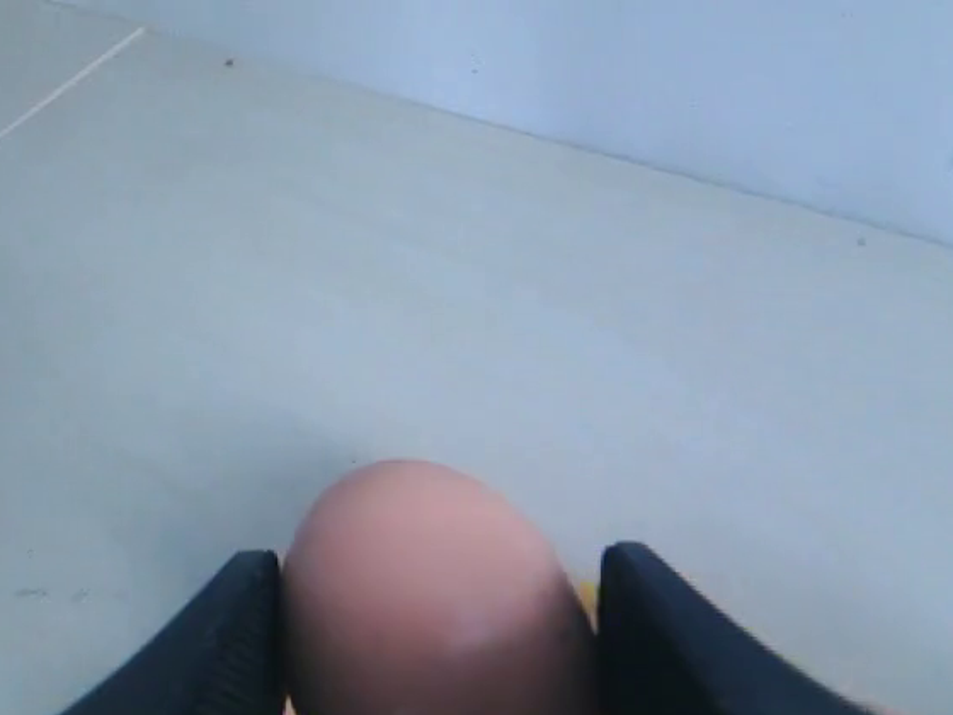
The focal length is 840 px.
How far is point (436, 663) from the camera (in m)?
0.099
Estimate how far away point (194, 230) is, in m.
0.516
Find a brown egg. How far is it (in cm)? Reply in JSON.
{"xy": [439, 637], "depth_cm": 10.0}
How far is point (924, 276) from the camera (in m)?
0.371
